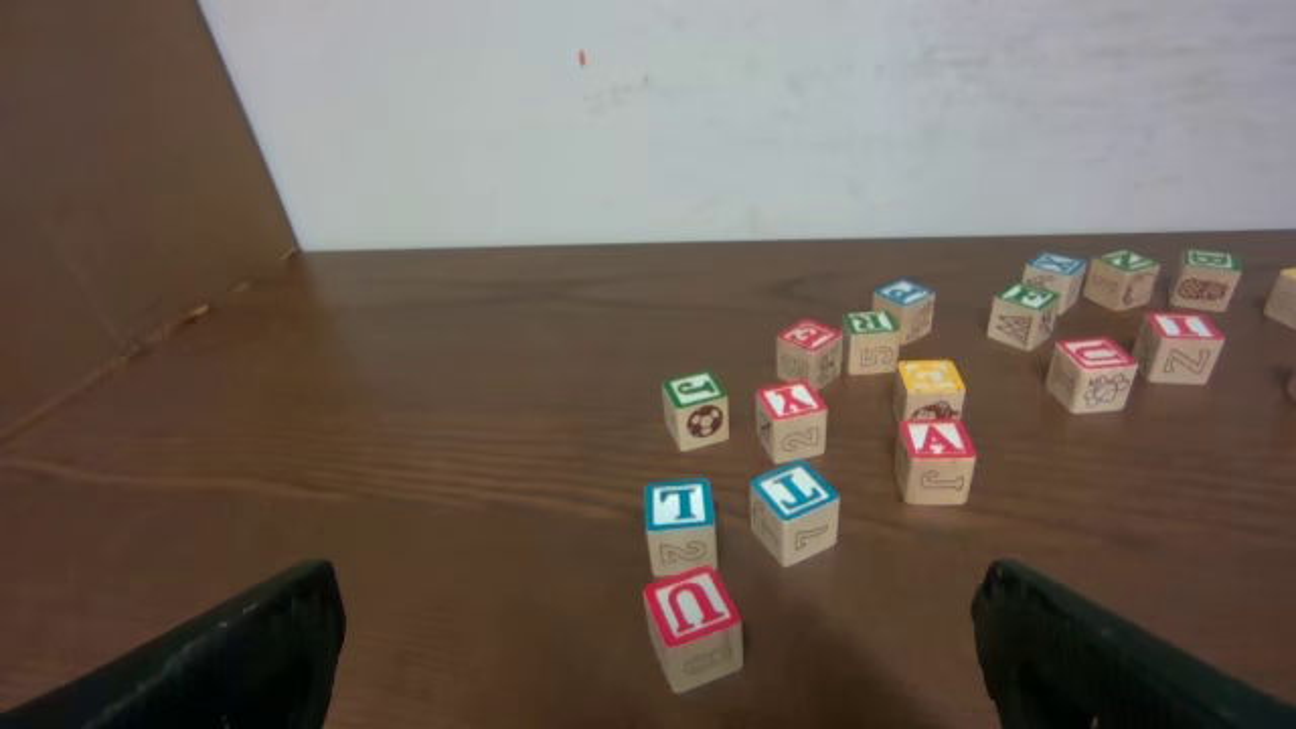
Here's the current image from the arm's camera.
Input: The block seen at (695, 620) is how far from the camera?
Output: 245 millimetres
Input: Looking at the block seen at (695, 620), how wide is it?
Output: 34 millimetres
